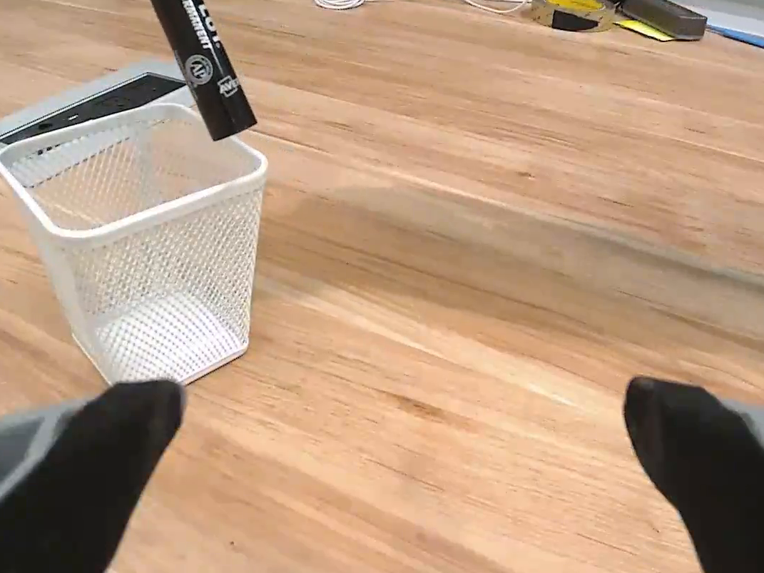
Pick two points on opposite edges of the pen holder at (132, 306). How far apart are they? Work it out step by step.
Real size ≈ 13.2 cm
Edge pixels: (110, 116), (222, 363)
Apparent size = sqrt((222 - 110)^2 + (363 - 116)^2) = 271 px
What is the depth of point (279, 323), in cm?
37.7
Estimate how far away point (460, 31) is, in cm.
86.1
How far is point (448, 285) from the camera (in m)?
0.418
